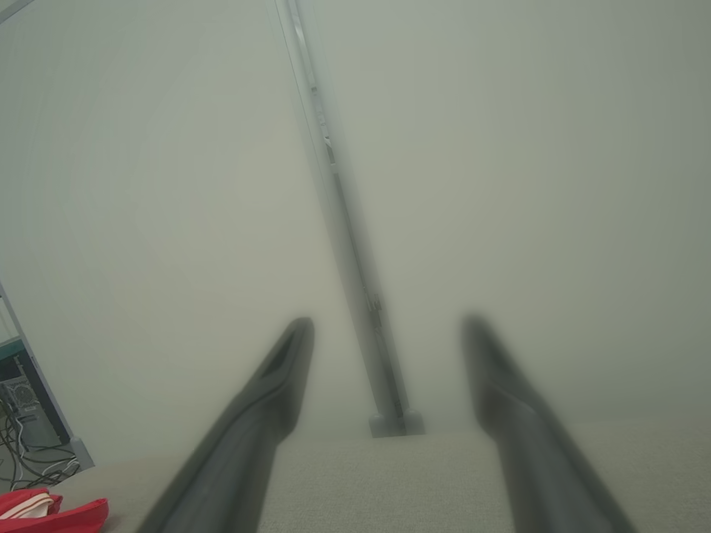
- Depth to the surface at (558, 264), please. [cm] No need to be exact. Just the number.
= 59
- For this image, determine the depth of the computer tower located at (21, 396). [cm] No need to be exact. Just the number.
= 147
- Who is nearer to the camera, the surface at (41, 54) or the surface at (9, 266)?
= surface at (41, 54)
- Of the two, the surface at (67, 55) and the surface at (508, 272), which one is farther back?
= surface at (67, 55)
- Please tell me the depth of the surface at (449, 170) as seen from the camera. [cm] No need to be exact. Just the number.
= 61
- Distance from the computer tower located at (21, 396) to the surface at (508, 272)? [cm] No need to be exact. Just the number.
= 186
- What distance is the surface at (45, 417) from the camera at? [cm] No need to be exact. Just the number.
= 152
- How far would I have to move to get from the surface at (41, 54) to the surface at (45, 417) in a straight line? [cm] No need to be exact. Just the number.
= 142
